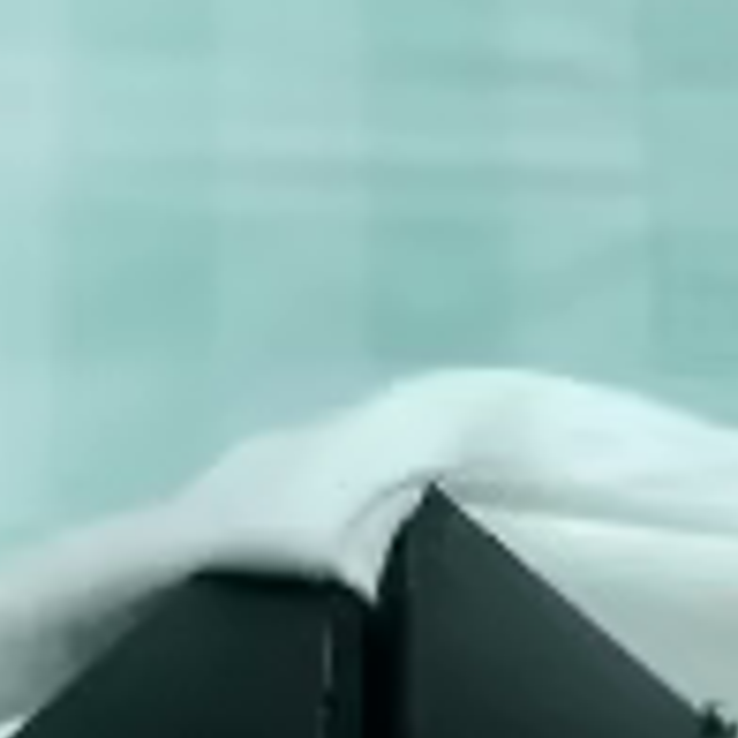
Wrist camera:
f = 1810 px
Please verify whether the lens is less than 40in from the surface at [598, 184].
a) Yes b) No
a
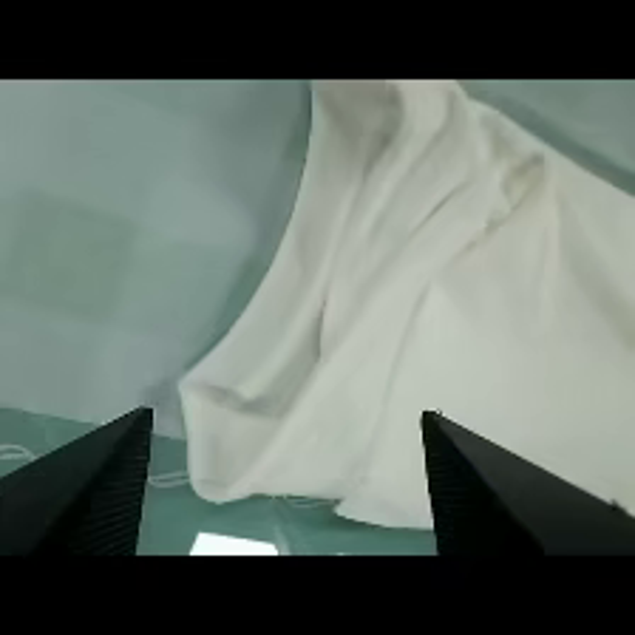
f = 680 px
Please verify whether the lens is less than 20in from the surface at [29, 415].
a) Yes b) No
a
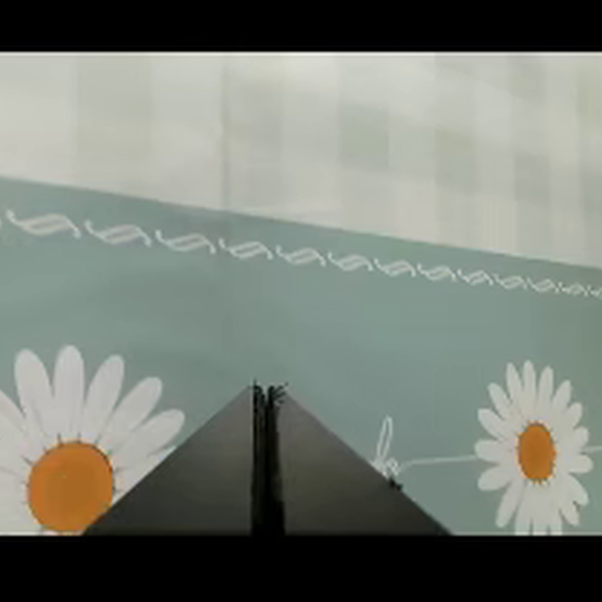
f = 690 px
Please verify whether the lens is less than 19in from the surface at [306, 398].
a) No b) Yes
b
